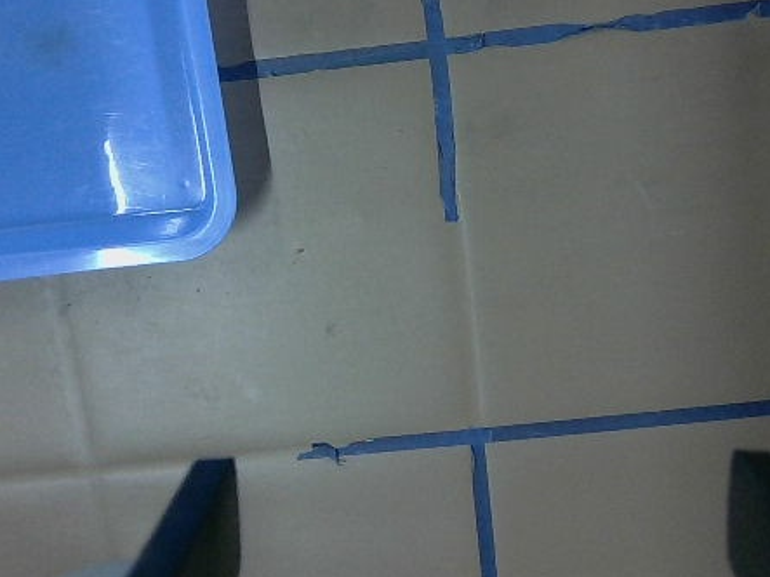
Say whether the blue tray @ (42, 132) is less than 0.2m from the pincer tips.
no
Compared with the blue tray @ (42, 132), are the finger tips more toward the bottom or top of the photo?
bottom
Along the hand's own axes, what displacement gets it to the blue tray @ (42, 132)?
left 0.233m, up 0.057m, forward 0.316m
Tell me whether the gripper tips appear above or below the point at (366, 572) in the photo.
above
